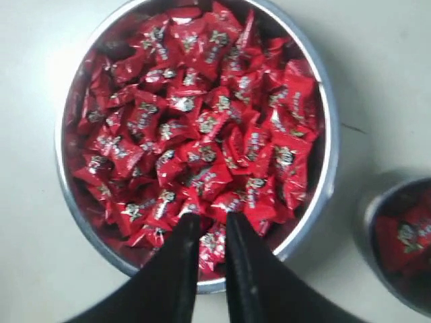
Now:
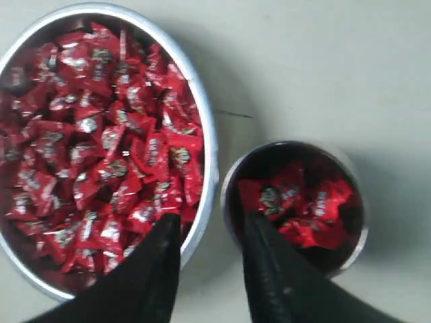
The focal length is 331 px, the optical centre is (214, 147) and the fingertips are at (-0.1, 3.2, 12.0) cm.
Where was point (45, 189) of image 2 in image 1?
[129, 159]
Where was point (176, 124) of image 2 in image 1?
[284, 123]
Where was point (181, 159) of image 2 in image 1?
[283, 159]
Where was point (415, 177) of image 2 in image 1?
out of view
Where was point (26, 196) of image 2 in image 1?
[99, 160]
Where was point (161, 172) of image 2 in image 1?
[260, 168]
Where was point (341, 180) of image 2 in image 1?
out of view
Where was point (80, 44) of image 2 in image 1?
[196, 22]
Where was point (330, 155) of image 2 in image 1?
out of view
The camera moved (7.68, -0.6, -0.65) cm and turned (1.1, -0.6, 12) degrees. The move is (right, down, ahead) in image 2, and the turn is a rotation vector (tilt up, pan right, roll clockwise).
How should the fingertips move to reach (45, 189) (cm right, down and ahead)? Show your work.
Match in image 1: (129, 159)
Lens distortion: small
With the camera's turn undone = (129, 159) rotated by (-1.1, 0.6, -12) degrees = (138, 182)
Shift in x = 138 - 45 = 93 px
Pixels from centre = 138 - 214 = -76 px
Depth = (focal length × move right - pixels from centre × move ahead) / shift = (331 × 7.68 - (-76) × (-0.65)) / 93 = (2542.08 - 49.4) / 93 = 2492.68 / 93 = 26.8 cm
Right of the camera ≈ -13.5 cm
Down from the camera ≈ 3.4 cm
From the fingertips = (right, down, depth) - fingertips = (-13.5, 3.4, 26.8) - (-0.1, 3.2, 12.0) = (-13.4, 0.2, 14.8) cm
Between the fingers? no
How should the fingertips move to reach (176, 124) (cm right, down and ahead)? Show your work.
Match in image 1: (284, 123)
Lens distortion: small
With the camera's turn undone = (284, 123) rotated by (-1.1, 0.6, -12) degrees = (282, 115)
Shift in x = 282 - 176 = 106 px
Pixels from centre = 282 - 214 = 68 px
Depth = (focal length × move right - pixels from centre × move ahead) / shift = (331 × 7.68 - 68 × (-0.65)) / 106 = (2542.08 - (-44.2)) / 106 = 2586.28 / 106 = 24.4 cm
Right of the camera = (x - centre x) × depth / focal length = (176 - 214) × 24.4 / 331 = -2.8 cm
Down from the camera = (y - centre y) × depth / focal length = (124 - 147) × 24.4 / 331 = -1.7 cm
From the fingertips = (right, down, depth) - fingertips = (-2.8, -1.7, 24.4) - (-0.1, 3.2, 12.0) = (-2.7, -4.9, 12.4) cm
Between the fingers? no
